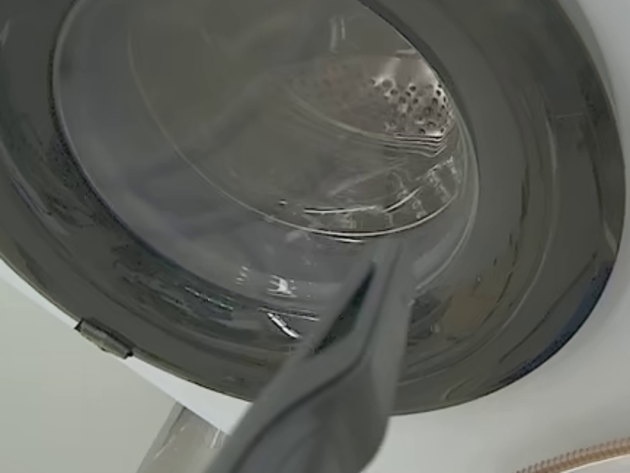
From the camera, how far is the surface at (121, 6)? 519 millimetres
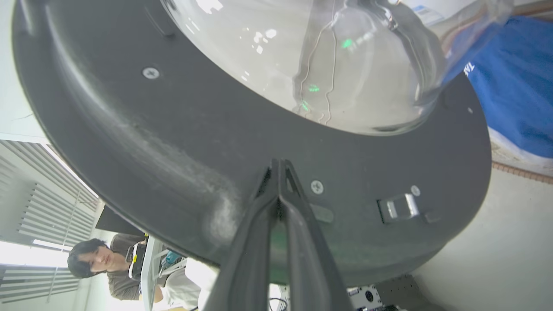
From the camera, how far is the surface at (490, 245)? 436 millimetres
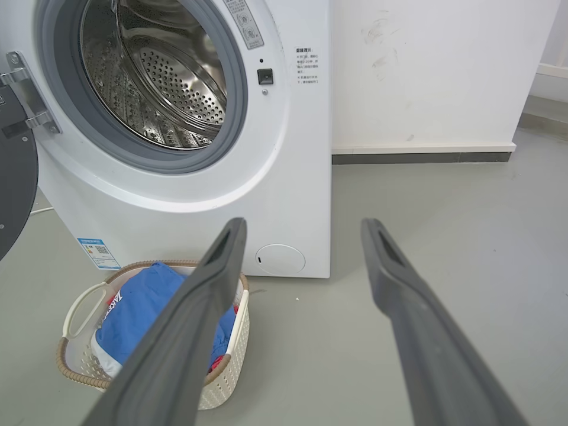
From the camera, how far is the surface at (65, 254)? 915 millimetres
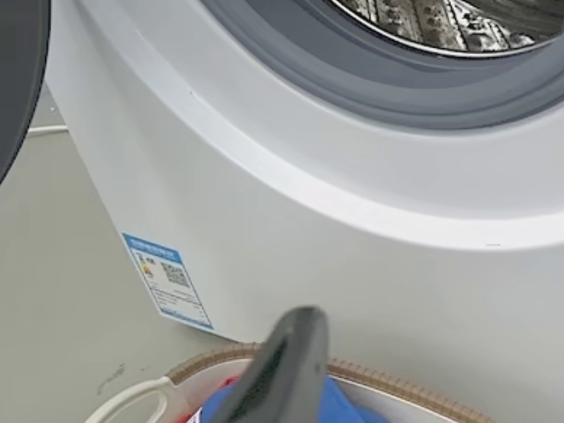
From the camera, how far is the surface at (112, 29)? 559 millimetres
